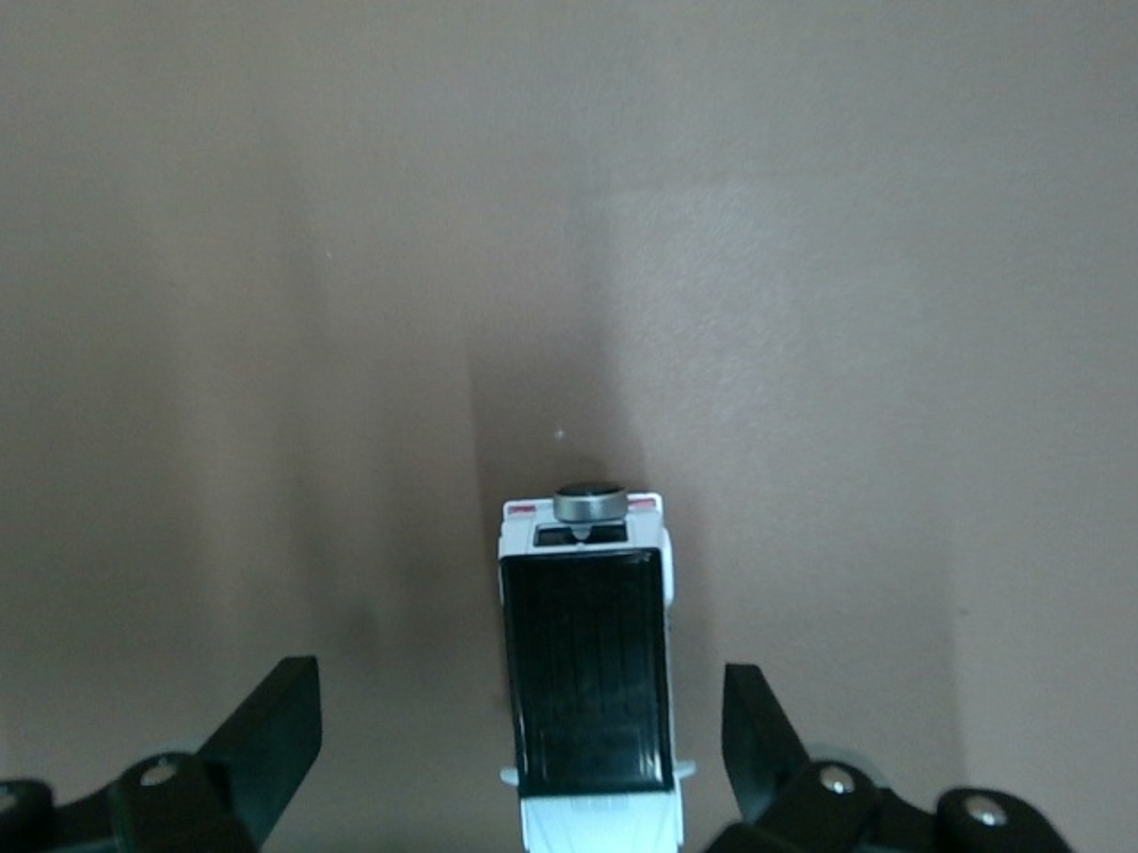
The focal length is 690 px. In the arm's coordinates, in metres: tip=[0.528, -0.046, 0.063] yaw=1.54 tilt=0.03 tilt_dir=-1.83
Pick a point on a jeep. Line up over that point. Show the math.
Jeep: at (589, 685)
Going straight down, the gripper lands at: (533, 650)
Offset right in the picture ≈ 0.014 m
Offset up in the picture ≈ -0.010 m
Picture right, in the arm's axes = (cos(yaw), sin(yaw)) = (cos(1.54), sin(1.54)) = (0.031, 1.000)
Picture up, in the arm's axes = (-sin(yaw), cos(yaw)) = (-1.000, 0.031)
Move = offset right × picture right + offset up × picture up = 0.014 × (0.031, 1.000) + (-0.010) × (-1.000, 0.031) = (0.010, 0.014) m
Target = tip + move = (0.528, -0.046) + (0.010, 0.014) = (0.538, -0.032) m
Distance to move = √(0.010² + 0.014²) = 0.017 m
Already lined up (within 0.02 m)? 0.017 < 0.02, so yes
